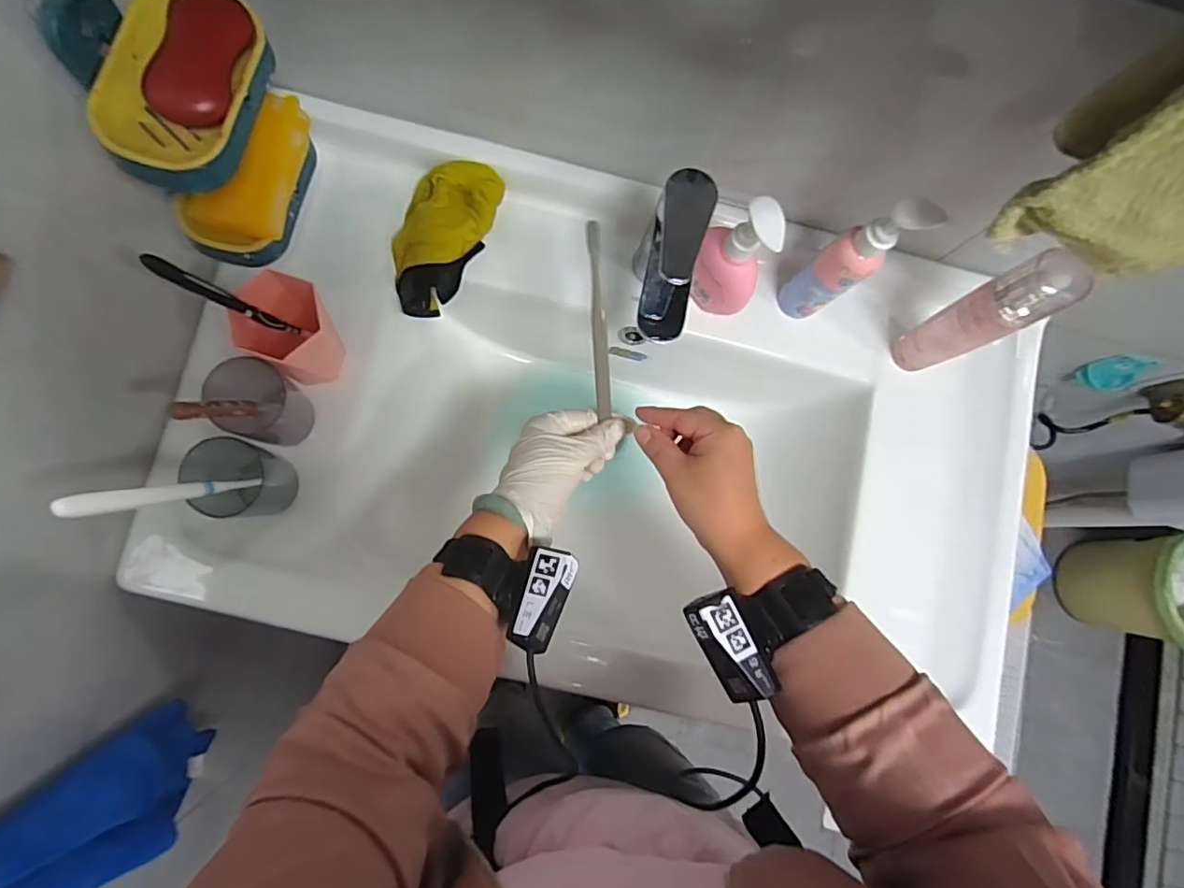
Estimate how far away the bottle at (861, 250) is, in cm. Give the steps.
Opposite edges: (778, 308), (935, 204)
Actual size ≈ 16.2 cm
Apparent size = sqrt((935 - 778)^2 + (308 - 204)^2) = 188 px
Focal length ≈ 570 px
Depth = focal length * actual size / apparent size = 570 * 16.2 / 188 = 49.1 cm
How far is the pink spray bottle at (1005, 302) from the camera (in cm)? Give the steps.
Opposite edges: (892, 361), (1087, 264)
Actual size ≈ 18.6 cm
Apparent size = sqrt((1087 - 892)^2 + (361 - 264)^2) = 218 px
Depth = focal length * actual size / apparent size = 570 * 18.6 / 218 = 48.6 cm
